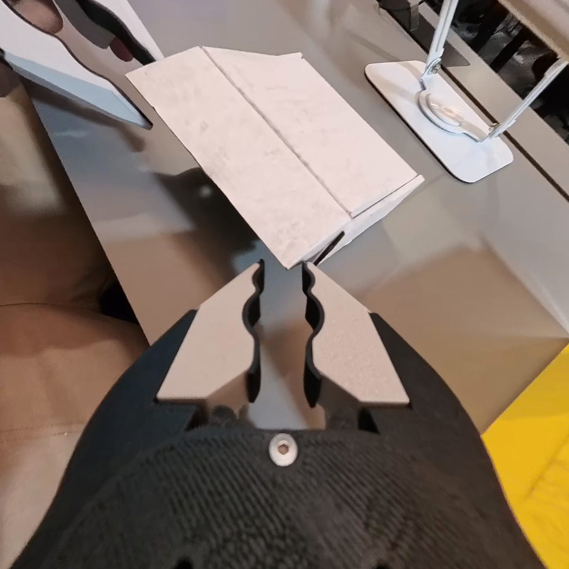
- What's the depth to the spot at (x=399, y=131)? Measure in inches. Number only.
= 12.2
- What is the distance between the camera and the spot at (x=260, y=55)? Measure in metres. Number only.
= 0.180
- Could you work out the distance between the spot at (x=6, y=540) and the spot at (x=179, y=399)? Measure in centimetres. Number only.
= 19.7
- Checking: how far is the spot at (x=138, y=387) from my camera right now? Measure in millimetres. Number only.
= 66
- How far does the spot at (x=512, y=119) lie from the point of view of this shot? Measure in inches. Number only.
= 12.2
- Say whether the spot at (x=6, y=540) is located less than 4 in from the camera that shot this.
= nope
